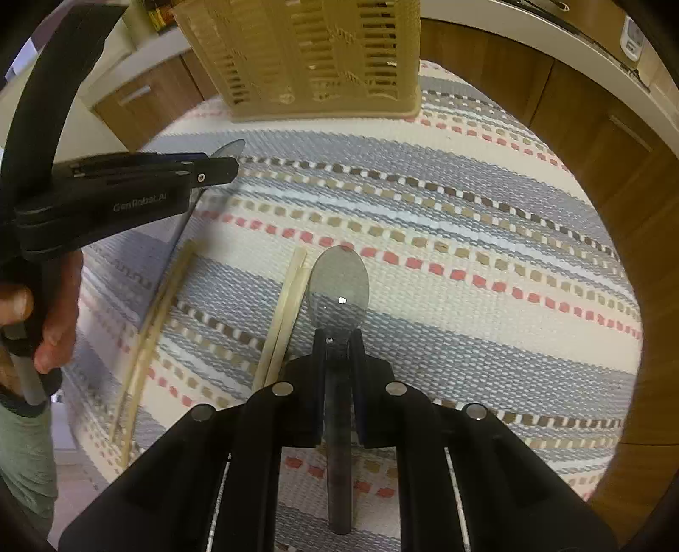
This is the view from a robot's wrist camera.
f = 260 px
Please report the distance between the lens and the basket near [314, 55]. That's 0.138 metres.
Give me the direct distance from the striped woven mat near [467, 238] to the basket near [314, 55]. Around 0.166 metres, point to point.
The striped woven mat near [467, 238] farther than pixel [156, 181] by? Just about 0.061 metres.
What's the camera depth reading for pixel [551, 337]? Approximately 0.112 metres.
